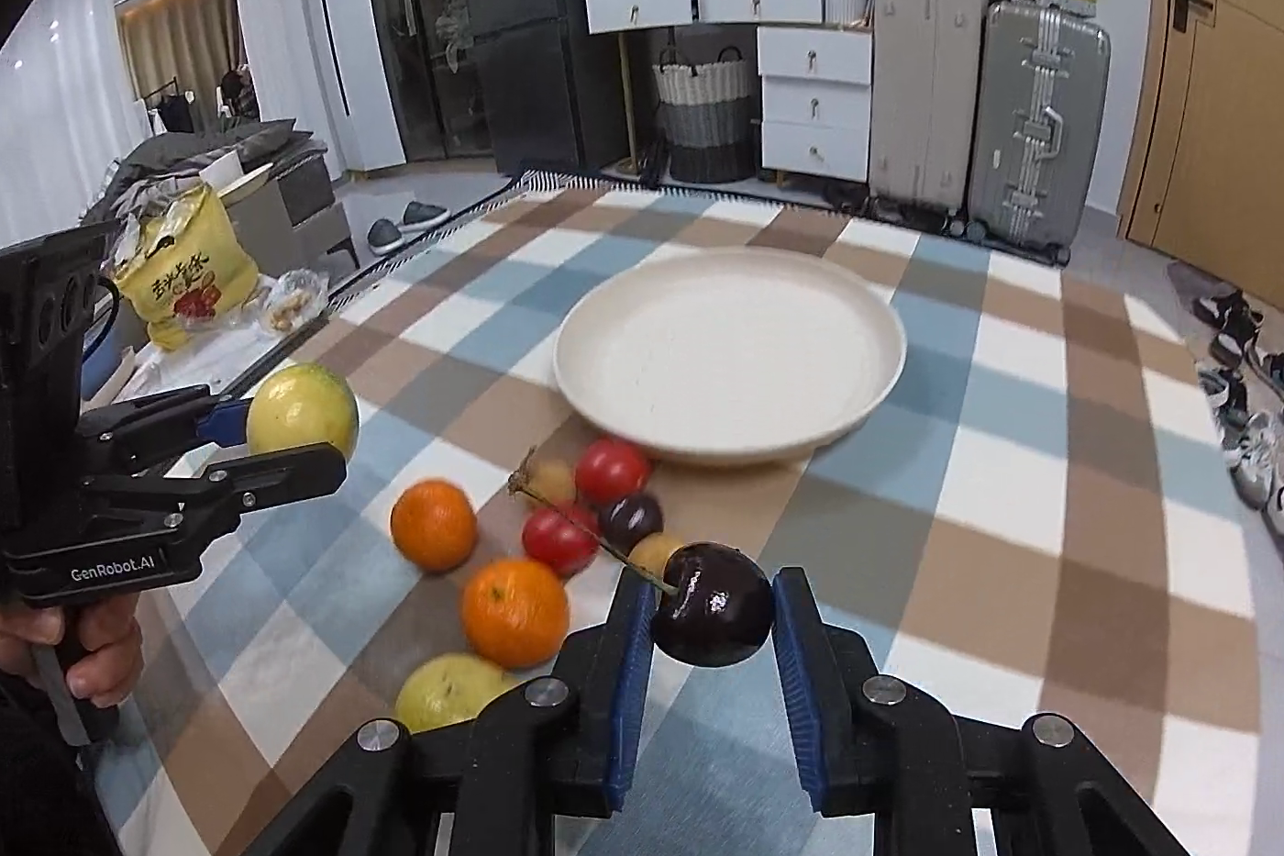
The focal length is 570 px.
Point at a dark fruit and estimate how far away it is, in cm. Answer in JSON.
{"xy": [717, 618], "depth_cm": 11.2}
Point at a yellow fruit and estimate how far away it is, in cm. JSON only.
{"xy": [304, 404], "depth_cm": 16.4}
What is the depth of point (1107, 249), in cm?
147.3
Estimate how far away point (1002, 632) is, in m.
0.20
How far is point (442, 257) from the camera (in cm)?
48.8
